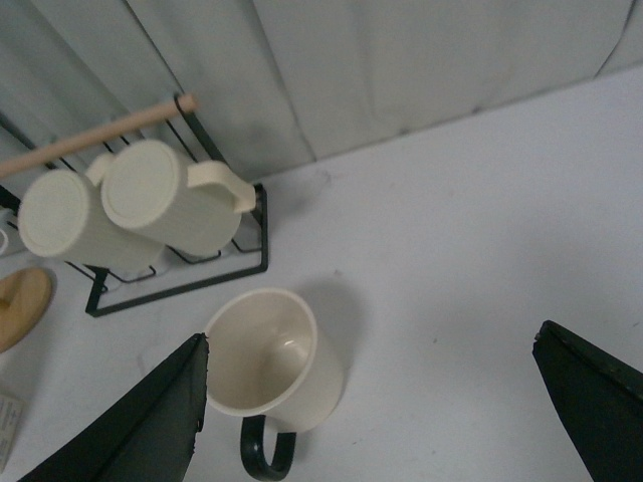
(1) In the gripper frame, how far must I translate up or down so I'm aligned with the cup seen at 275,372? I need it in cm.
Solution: down: 21.1 cm
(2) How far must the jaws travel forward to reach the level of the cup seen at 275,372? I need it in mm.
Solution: 180 mm
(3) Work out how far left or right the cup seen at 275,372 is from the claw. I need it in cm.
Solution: left: 5.1 cm
